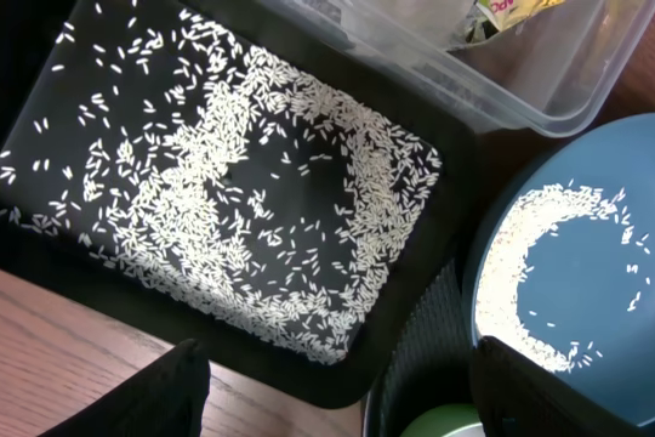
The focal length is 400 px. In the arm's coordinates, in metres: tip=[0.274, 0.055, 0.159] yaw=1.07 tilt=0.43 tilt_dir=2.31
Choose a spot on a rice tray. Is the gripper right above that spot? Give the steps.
Rice tray: pixel (11, 109)
Where the gripper would land: (303, 256)
Offset right in the image ≈ -0.173 m
Offset up in the image ≈ 0.090 m
Image right, in the arm's axes = (cos(yaw), sin(yaw)) = (cos(1.07), sin(1.07)) = (0.480, 0.877)
Image up, in the arm's axes = (-sin(yaw), cos(yaw)) = (-0.877, 0.480)
Move = offset right · image right + offset up · image up = -0.173 · (0.480, 0.877) + 0.090 · (-0.877, 0.480) = (-0.162, -0.109) m
Target = tip + move = (0.274, 0.055) + (-0.162, -0.109) = (0.112, -0.054) m
Length of the move = √((-0.162)² + (-0.109)²) = 0.195 m
Lined up (within 0.02 m)? 0.195 ≥ 0.02, so no
